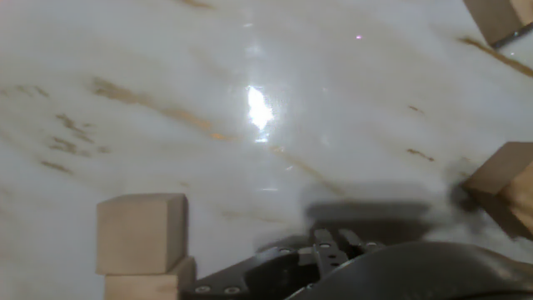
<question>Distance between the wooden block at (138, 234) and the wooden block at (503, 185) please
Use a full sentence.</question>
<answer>The wooden block at (503, 185) lies at a distance from the wooden block at (138, 234) of about 24.8 cm.</answer>
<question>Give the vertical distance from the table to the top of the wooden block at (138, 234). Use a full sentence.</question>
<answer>The top of the wooden block at (138, 234) is 5.1 cm above the table.</answer>
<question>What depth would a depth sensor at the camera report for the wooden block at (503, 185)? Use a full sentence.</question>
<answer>The wooden block at (503, 185) appears at a camera distance of 25.4 cm.</answer>
